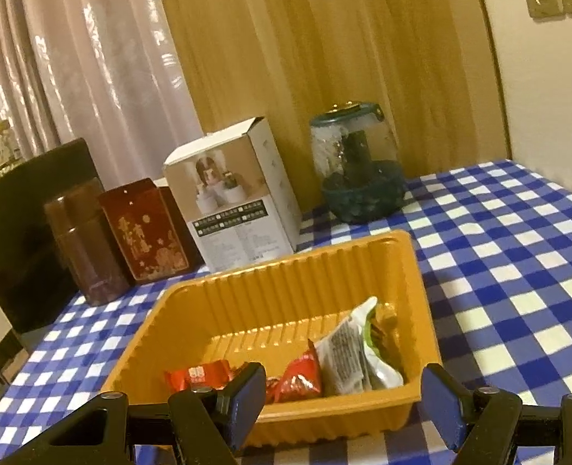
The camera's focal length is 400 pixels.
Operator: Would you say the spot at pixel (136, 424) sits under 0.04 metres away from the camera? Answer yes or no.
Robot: no
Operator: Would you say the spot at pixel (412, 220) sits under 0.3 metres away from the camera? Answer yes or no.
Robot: no
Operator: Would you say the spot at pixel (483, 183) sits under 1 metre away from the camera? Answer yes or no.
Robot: yes
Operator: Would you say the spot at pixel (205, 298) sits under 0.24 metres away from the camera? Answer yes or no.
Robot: no
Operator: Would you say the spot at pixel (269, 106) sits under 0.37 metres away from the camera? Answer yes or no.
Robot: no
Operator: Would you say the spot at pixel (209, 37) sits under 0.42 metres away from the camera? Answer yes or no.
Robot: no
